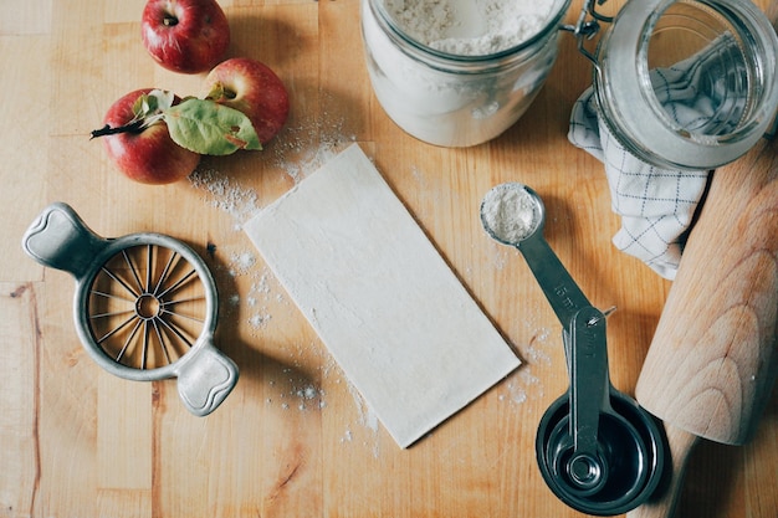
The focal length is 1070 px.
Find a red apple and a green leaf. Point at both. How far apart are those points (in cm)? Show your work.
Red apple: at (144, 147), depth ≈ 77.7 cm
Green leaf: at (210, 128), depth ≈ 75.9 cm
Offset in the image plane ≈ 5.2 cm
Depth offset = 77.7 − 75.9 = 1.8 cm
Total distance = √(offset in the image plane² + depth offset²) = √(5.2² + 1.8²) = 5.5 cm
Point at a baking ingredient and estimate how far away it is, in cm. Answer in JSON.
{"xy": [380, 296], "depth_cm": 82.0}
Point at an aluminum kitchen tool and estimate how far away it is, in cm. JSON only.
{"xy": [139, 304], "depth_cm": 82.3}
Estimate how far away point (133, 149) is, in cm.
77.8
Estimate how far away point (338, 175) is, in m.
0.825
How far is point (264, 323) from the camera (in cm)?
82.4
